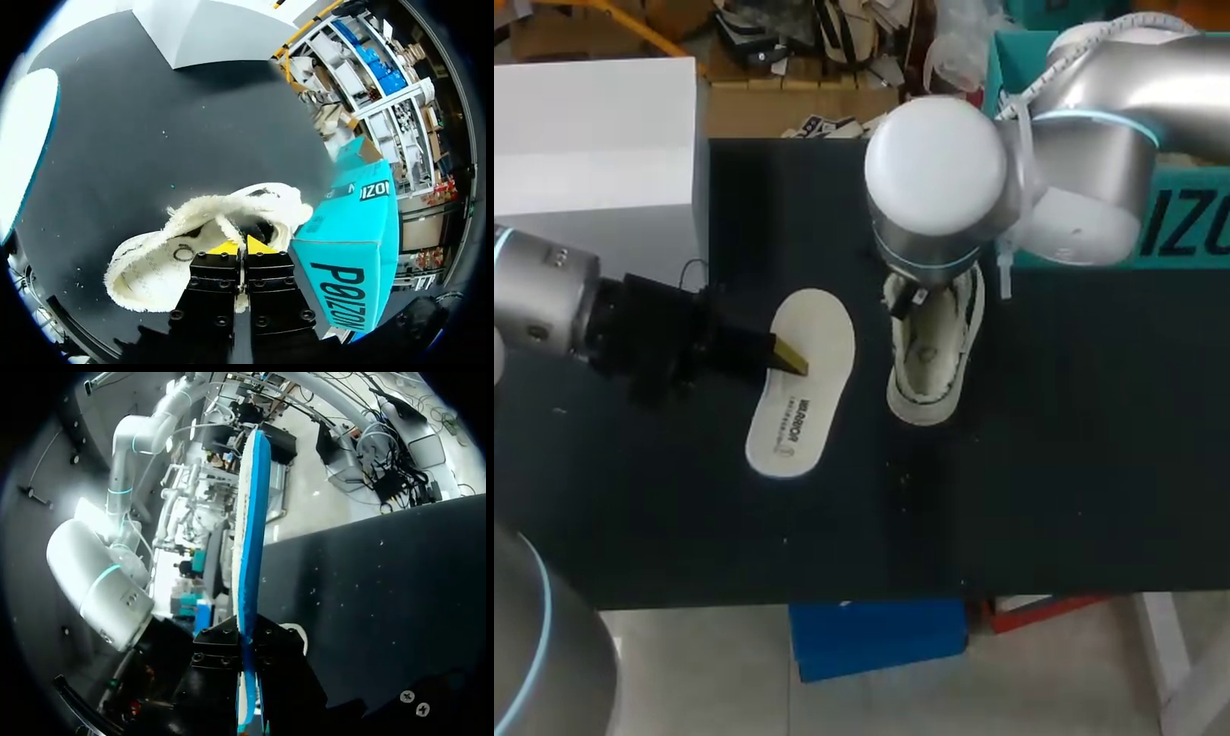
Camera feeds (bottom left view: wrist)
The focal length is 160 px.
Along the camera's viewing axis, the point at 187,597 is 1.86 m out.
In camera coordinates, the point at 217,470 has a depth of 1.87 m.
The depth at the point at 278,502 is 1.89 m.
The distance between the lens and the point at 348,473 is 0.68 m.
The camera sees the point at 320,527 at a depth of 1.24 m.
